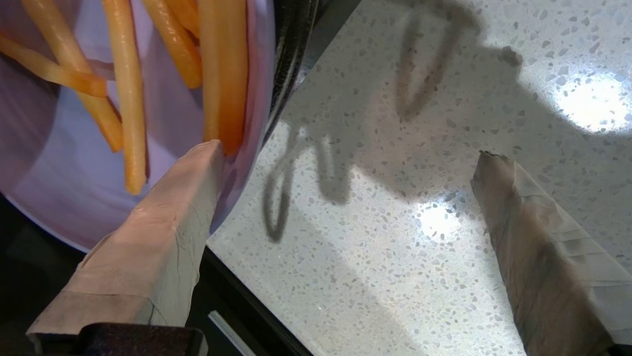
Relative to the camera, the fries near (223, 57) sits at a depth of 11.9 cm.
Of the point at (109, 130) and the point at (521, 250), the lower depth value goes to the point at (521, 250).
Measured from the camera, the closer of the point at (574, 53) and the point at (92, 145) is the point at (574, 53).
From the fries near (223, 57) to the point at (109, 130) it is 8.6 cm.
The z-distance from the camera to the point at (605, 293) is 7.3 cm.
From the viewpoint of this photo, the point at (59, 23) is 15.9 cm away.
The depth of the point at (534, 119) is 15.0 cm.
